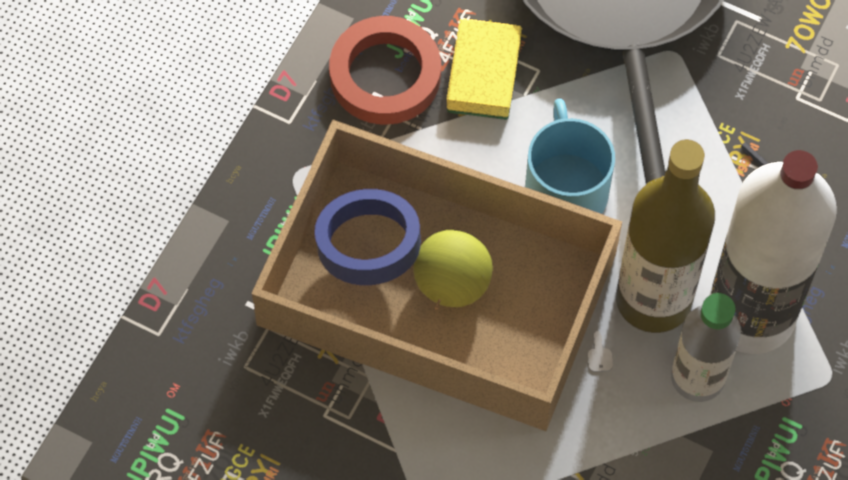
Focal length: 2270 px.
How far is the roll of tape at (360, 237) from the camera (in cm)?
216.1
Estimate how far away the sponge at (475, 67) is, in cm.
230.6
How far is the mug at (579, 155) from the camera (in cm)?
227.0
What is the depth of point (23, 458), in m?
2.823
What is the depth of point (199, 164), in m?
3.000
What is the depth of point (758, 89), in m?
2.323
